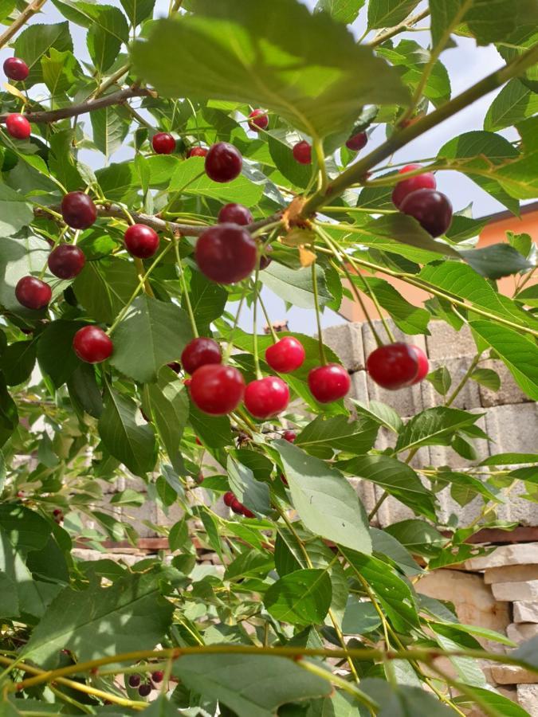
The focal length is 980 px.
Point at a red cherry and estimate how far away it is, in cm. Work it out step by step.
Pixel: (225, 253)
Endpoints: (196, 243), (255, 263)
Span in the image = sqrt((255 - 196)^2 + (263 - 243)^2) = 62 px
Actual span ≈ 1.9 cm
Distance from the camera = focal length * actual span / span in the image = 980 * 1.9 / 62 = 30.0 cm
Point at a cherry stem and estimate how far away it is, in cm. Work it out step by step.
Pixel: (185, 287)
Endpoints: (174, 237), (196, 338)
Span in the image = sqrt((196 - 174)^2 + (338 - 237)^2) = 103 px
Actual span ≈ 4.4 cm
Distance from the camera = focal length * actual span / span in the image = 980 * 4.4 / 103 = 41.9 cm
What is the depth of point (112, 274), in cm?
43.7
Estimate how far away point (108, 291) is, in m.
0.45
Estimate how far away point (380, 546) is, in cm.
48.6
